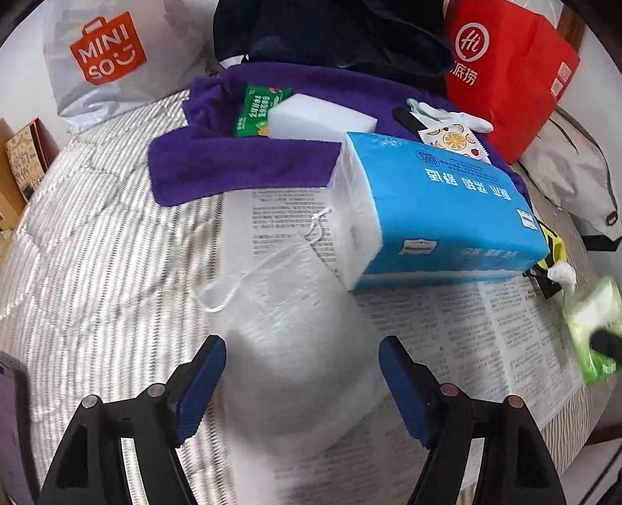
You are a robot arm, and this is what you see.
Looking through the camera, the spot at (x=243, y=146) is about 15 centimetres away.
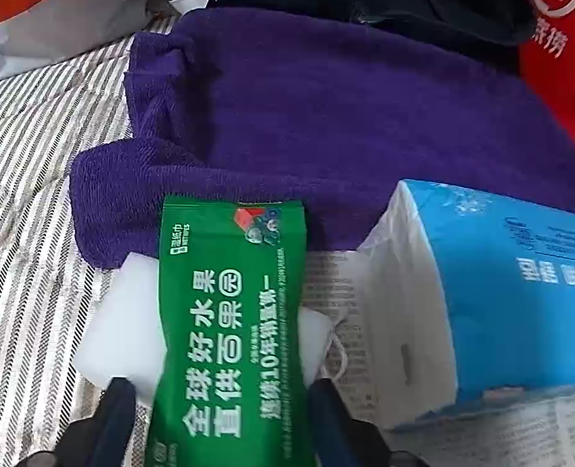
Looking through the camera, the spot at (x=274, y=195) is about 16 centimetres away.
